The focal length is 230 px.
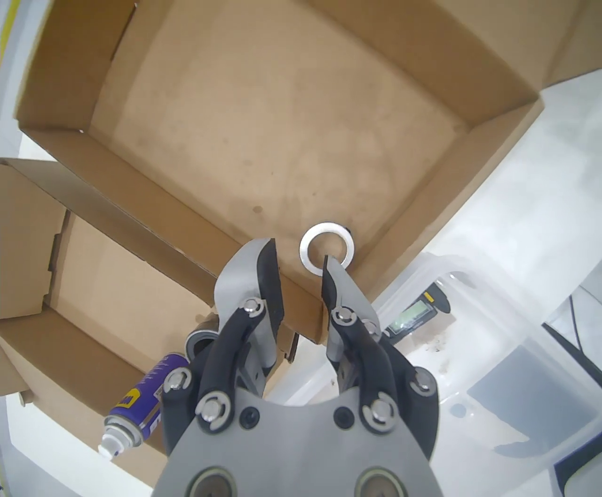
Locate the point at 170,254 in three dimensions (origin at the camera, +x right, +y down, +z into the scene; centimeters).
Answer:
(-10.9, -0.2, 19.4)

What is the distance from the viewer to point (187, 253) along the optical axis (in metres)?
0.169

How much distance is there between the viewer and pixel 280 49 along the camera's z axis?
177mm

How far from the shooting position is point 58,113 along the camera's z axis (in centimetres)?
18.4

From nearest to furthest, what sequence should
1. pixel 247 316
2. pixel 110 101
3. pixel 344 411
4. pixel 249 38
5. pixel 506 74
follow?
pixel 344 411
pixel 247 316
pixel 506 74
pixel 249 38
pixel 110 101

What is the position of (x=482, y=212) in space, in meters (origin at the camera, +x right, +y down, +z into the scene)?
(0.165, -0.039, 0.192)

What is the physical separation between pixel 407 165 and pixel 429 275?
10.2 cm

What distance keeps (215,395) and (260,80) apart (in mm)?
226

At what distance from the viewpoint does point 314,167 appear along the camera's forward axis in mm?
200

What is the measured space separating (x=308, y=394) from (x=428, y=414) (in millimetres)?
241

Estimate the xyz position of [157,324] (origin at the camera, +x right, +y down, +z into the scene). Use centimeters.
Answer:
(-17.0, 8.3, 27.1)

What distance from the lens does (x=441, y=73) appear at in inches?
5.76

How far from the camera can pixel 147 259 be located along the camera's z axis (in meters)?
0.177

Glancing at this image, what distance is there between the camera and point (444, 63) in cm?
13.7

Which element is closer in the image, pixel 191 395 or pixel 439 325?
pixel 191 395

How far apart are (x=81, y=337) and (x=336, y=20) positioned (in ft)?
1.490

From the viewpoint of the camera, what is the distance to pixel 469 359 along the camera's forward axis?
231mm

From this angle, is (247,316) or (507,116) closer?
(247,316)

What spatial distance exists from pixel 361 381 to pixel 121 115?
295mm

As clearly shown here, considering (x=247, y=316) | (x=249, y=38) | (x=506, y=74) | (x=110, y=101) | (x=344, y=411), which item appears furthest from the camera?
(x=110, y=101)

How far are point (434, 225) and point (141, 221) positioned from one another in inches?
7.95

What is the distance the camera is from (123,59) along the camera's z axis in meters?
0.193

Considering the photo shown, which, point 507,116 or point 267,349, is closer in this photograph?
point 267,349
